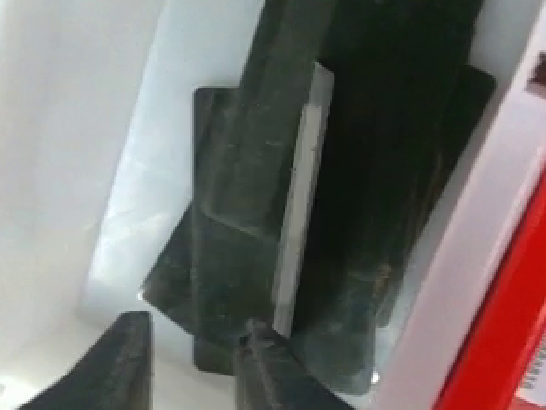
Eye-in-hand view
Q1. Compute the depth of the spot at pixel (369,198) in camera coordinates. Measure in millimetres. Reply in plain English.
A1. Looking through the camera, the spot at pixel (369,198) is about 219 millimetres away.

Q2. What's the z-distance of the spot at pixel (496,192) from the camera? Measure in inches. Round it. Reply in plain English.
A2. The distance from the camera to the spot at pixel (496,192) is 5 inches.

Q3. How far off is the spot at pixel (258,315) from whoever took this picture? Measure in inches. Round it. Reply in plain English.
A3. The spot at pixel (258,315) sits 9 inches from the camera.

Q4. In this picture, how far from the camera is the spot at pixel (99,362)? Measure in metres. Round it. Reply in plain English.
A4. The z-distance from the camera to the spot at pixel (99,362) is 0.11 metres.

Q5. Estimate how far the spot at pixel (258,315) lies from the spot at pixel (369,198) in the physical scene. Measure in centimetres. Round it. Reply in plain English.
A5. The real-world distance between the spot at pixel (369,198) and the spot at pixel (258,315) is approximately 5 centimetres.

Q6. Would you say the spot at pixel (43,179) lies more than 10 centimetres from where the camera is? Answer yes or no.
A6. Yes.

